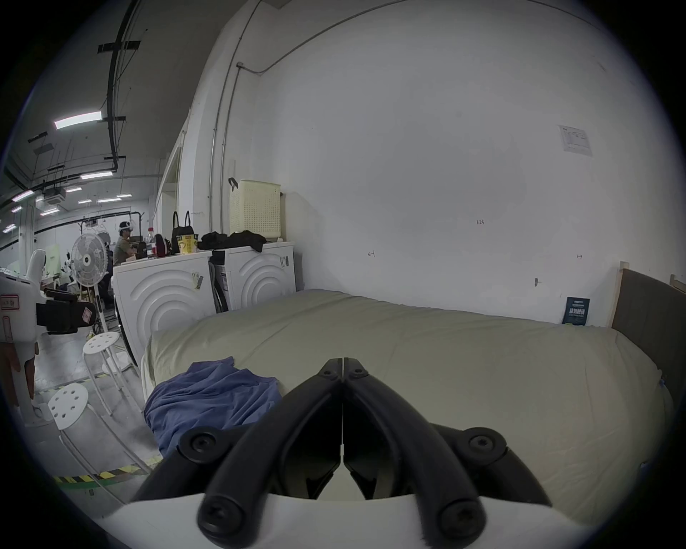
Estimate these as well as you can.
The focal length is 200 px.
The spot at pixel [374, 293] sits 51.8 inches from the camera.
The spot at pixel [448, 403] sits 14.7 inches from the camera.
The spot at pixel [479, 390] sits 15.3 inches from the camera.
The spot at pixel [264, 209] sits 57.7 inches from the camera.
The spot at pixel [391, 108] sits 39.2 inches from the camera.
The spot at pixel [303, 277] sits 66.8 inches from the camera.
